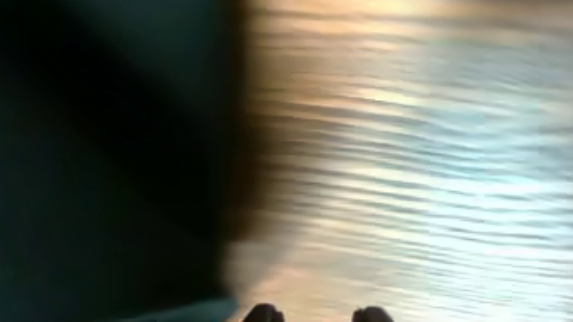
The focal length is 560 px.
Am I right that the spot at x=493, y=200 is closer to the camera than the spot at x=539, y=69, or not?
Options: No | Yes
No
whether the spot at x=224, y=299 is farther from the viewer than the spot at x=514, y=62
Options: No | Yes
Yes
Say the depth of the spot at x=389, y=106.
Options: 0.136m | 0.092m | 0.201m
0.136m
Depth estimate for the spot at x=461, y=118, please.
Options: 0.063m | 0.130m | 0.030m
0.130m
